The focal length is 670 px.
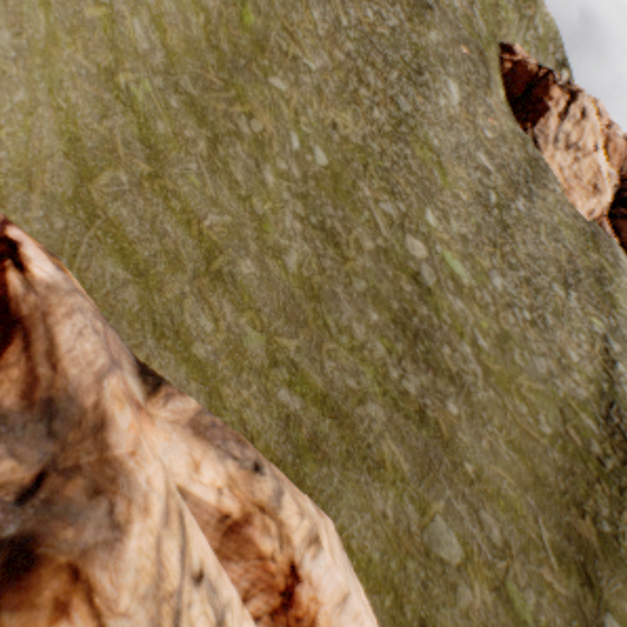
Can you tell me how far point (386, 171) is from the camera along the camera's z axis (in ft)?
99.7

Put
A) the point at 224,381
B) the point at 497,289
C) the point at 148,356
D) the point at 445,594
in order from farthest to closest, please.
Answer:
the point at 497,289 → the point at 445,594 → the point at 224,381 → the point at 148,356

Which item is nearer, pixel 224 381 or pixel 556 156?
pixel 224 381

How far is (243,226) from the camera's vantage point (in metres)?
20.6

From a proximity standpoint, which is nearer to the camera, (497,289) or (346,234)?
(346,234)

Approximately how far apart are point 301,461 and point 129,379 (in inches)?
276

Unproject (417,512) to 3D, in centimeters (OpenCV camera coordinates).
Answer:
(270, 508, 1890)

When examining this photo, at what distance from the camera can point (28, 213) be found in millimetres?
13807

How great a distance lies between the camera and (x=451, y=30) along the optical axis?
48.0 m

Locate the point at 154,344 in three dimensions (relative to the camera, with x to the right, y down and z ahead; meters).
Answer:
(-3.60, 0.60, 15.23)

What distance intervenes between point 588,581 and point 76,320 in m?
18.6

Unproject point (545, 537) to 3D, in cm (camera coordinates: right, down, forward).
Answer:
(709, 668, 2238)

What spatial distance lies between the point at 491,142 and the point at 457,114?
190 inches

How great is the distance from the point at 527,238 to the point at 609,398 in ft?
35.1

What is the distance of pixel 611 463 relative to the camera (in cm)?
2833

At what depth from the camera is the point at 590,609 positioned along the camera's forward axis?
70.0ft

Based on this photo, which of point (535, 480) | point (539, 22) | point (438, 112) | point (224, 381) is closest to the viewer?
point (224, 381)

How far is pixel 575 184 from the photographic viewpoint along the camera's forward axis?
5331 centimetres

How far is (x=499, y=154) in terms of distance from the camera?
44.5m

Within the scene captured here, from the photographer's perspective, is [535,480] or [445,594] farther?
[535,480]

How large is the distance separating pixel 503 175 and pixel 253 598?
3614 cm

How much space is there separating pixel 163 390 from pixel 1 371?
141 inches

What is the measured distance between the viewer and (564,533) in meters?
23.2
